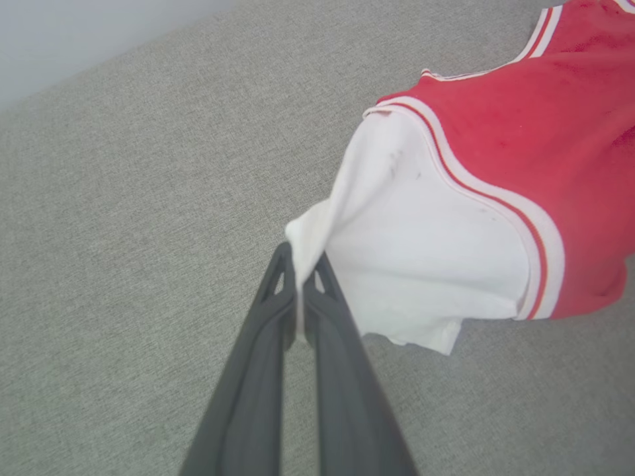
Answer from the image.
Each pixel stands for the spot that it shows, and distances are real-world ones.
The segment joining the spot at pixel (100, 272) and the spot at pixel (118, 391) has a length of eight centimetres.
The spot at pixel (614, 28) and the spot at pixel (338, 141) are twenty-five centimetres apart.
From where the picture was taken, the spot at pixel (338, 141) is about twenty-three centimetres away.
The scene depth at the spot at pixel (614, 28) is twenty-four centimetres.
Depth-wise, of the spot at pixel (100, 272) and the spot at pixel (95, 459), the nearer is the spot at pixel (95, 459).
Between the spot at pixel (118, 391) and the spot at pixel (8, 248), the one more in the foreground is the spot at pixel (118, 391).
